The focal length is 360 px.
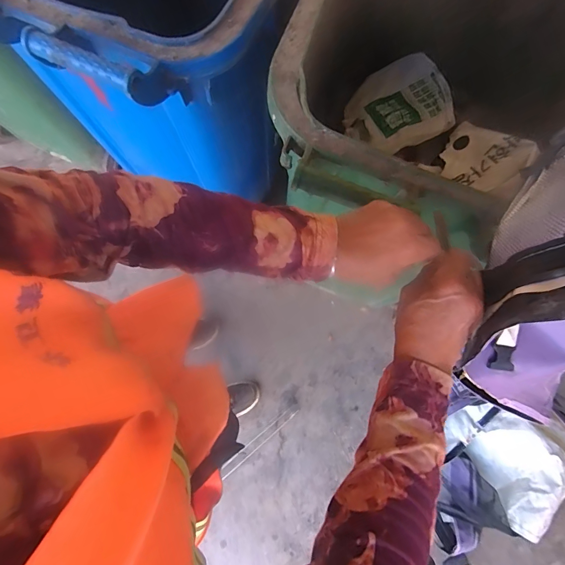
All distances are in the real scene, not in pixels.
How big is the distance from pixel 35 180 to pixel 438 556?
1.460 m

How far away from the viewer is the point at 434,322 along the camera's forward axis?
332 mm

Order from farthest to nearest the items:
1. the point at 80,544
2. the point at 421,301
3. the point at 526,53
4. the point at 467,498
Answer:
1. the point at 467,498
2. the point at 526,53
3. the point at 421,301
4. the point at 80,544

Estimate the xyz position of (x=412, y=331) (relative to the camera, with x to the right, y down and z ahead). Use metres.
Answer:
(0.121, 0.045, 0.338)

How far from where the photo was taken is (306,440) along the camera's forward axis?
4.311 feet

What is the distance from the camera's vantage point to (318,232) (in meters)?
0.331

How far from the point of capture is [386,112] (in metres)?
0.870

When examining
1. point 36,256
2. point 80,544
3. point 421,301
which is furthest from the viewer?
point 421,301

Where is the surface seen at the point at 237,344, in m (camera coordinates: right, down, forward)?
(-0.166, 0.227, 1.339)

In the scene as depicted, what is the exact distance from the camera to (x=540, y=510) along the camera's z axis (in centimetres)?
106.8

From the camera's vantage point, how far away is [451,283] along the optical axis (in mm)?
329

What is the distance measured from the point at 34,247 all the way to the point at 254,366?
112.6cm

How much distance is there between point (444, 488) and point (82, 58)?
1475 mm

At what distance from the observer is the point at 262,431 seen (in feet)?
4.028

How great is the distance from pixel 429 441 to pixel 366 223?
0.194m

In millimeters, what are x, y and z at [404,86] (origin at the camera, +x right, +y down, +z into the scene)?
(302, -483, 897)

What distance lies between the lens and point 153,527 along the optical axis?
0.774 feet

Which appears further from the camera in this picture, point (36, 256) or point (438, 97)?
point (438, 97)

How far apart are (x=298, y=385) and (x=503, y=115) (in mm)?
982

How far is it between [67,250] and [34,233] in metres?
0.029

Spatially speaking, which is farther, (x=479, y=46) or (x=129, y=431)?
(x=479, y=46)

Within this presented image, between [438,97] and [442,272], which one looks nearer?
[442,272]

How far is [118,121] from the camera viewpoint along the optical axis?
2.414 ft
